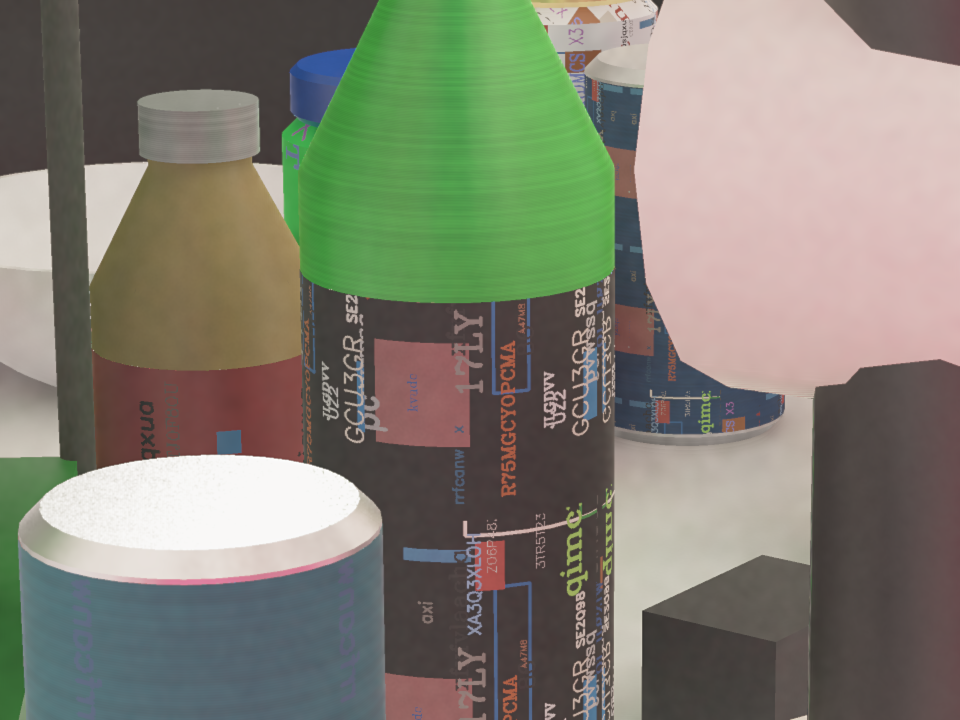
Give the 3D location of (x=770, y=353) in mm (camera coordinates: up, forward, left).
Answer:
(1, 642, -56)

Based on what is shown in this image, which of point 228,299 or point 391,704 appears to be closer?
point 391,704

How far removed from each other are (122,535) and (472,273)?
0.142m

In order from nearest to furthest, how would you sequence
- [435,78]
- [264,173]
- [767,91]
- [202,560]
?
[202,560] < [767,91] < [435,78] < [264,173]

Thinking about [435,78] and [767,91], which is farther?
[435,78]

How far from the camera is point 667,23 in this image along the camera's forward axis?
2.065 ft

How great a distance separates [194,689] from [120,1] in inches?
33.48

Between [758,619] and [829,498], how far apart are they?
0.152 meters

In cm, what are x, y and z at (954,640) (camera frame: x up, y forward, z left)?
(-5.4, 63.3, -9.1)

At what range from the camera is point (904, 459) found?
0.630m

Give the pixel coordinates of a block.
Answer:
(730, 646)

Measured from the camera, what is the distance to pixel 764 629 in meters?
0.792

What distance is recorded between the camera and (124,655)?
576 mm

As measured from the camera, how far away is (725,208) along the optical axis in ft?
2.046

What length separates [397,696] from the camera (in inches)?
28.62

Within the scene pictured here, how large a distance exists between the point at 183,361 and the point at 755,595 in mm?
152

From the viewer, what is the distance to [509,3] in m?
0.709

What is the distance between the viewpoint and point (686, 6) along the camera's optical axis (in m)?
0.629
